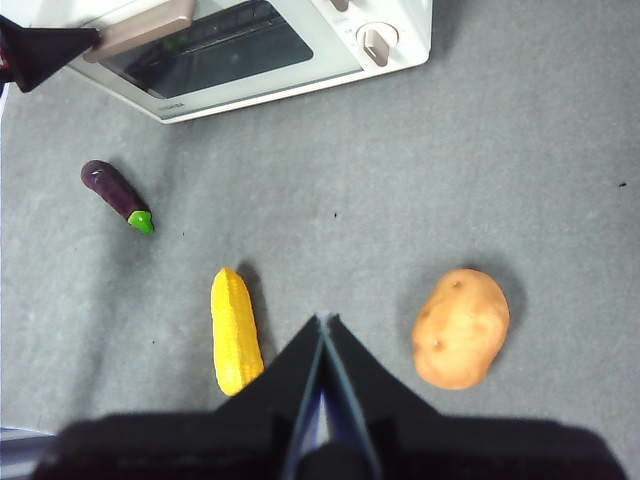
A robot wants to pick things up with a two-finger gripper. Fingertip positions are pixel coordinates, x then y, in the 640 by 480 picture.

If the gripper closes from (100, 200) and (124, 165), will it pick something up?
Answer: Yes

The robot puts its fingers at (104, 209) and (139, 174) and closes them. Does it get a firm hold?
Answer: Yes

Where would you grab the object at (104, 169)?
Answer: [[109, 210], [135, 175]]

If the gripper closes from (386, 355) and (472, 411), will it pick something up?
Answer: No

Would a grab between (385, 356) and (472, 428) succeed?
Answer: No

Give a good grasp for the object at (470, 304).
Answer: [[414, 301], [513, 360]]

